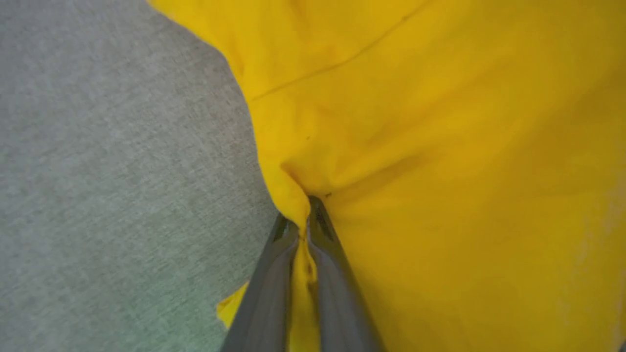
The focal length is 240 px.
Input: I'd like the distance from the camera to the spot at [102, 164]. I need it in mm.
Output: 86 mm
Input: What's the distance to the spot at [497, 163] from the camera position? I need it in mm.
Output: 97 mm
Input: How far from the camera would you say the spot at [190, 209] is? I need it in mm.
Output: 88 mm
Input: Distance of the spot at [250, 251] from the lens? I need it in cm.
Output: 8.9 cm
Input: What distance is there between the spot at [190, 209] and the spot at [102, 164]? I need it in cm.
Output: 3.6 cm
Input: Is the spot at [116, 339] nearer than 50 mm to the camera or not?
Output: no
